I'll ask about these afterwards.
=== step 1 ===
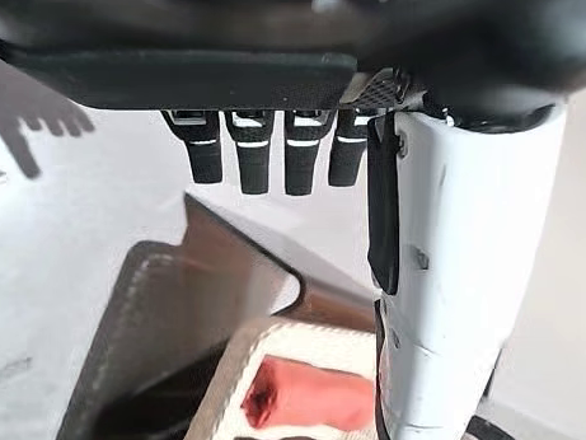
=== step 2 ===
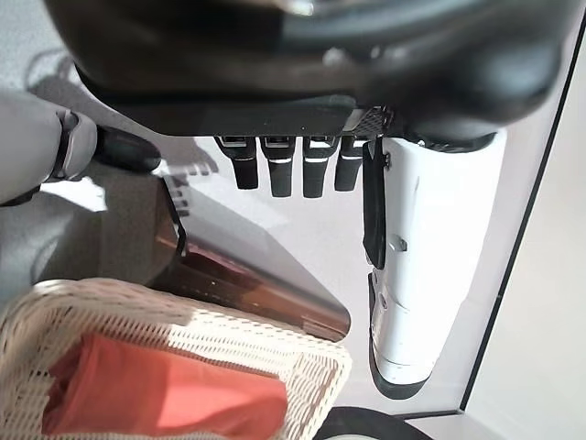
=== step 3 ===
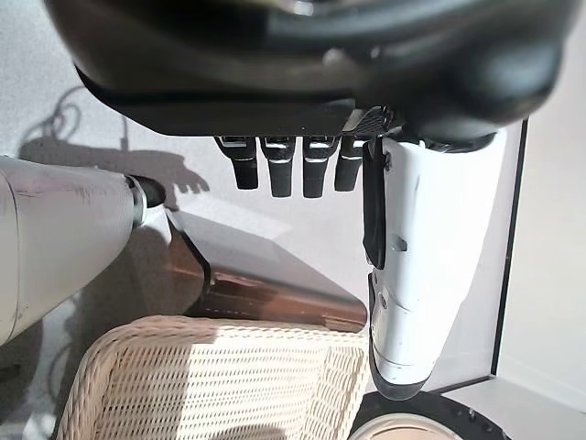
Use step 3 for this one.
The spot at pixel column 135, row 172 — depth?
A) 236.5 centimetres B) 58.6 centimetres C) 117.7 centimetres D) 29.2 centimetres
B) 58.6 centimetres
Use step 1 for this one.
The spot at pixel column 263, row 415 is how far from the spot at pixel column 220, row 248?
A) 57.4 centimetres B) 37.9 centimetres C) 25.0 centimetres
B) 37.9 centimetres
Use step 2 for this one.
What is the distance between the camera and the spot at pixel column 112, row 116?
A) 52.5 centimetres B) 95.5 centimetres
A) 52.5 centimetres
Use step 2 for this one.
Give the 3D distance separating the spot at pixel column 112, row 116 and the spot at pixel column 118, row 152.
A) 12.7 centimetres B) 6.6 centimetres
B) 6.6 centimetres
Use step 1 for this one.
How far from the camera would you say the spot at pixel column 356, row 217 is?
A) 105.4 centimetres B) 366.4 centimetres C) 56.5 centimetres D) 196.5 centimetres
A) 105.4 centimetres
